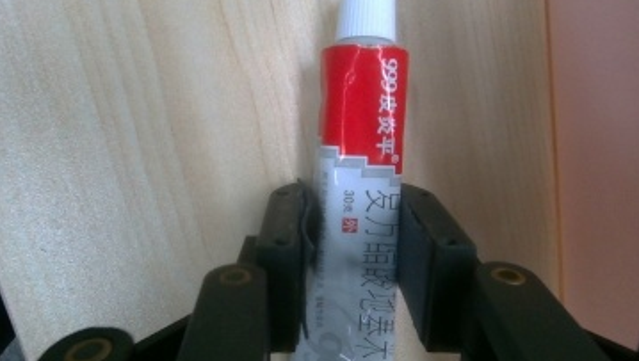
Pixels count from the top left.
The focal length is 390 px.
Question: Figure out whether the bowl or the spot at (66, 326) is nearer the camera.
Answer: no bowl in view

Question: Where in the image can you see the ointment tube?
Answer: (360, 153)

